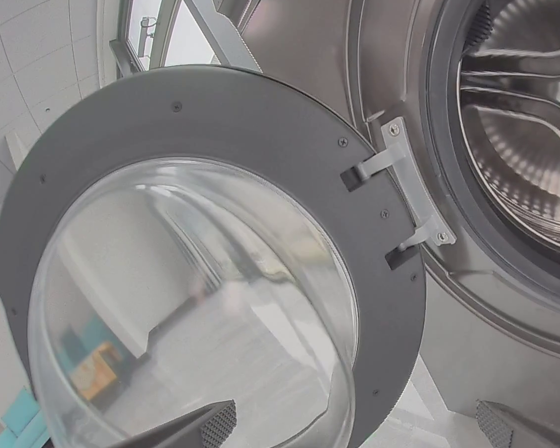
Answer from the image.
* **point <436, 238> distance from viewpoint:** 220 mm
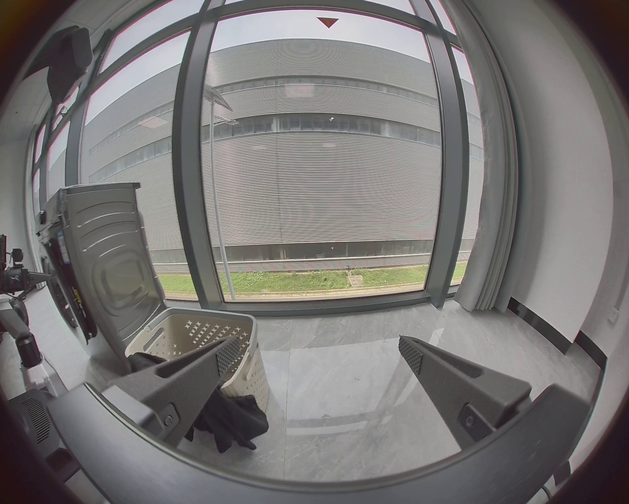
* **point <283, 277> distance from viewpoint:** 996 mm
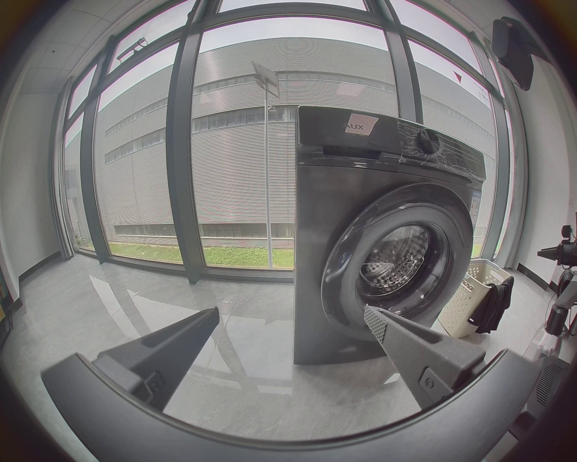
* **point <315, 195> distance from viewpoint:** 300 mm
